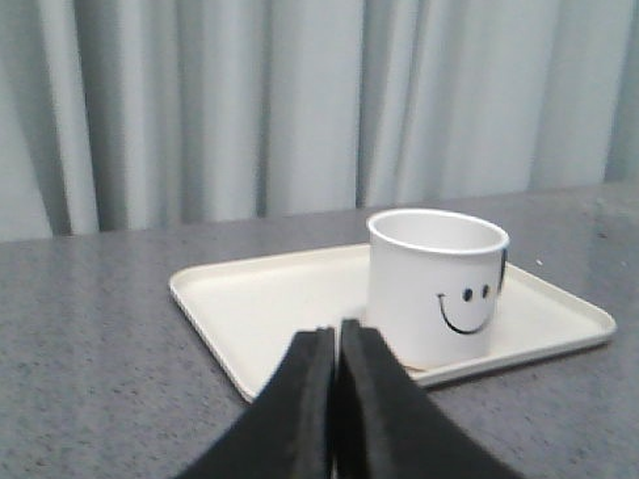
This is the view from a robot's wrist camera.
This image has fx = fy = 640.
> Please work out how wide the white mug is. In cm, please. Tell me briefly.
Close to 8.5 centimeters.
> Pick the nearer of the white mug and the plate. Tell me briefly.
Should be the white mug.
> From the plate located at 246,306, how far is the white mug located at 437,263 (cm)? Tell me briefly.
Roughly 17.8 centimeters in a straight line.
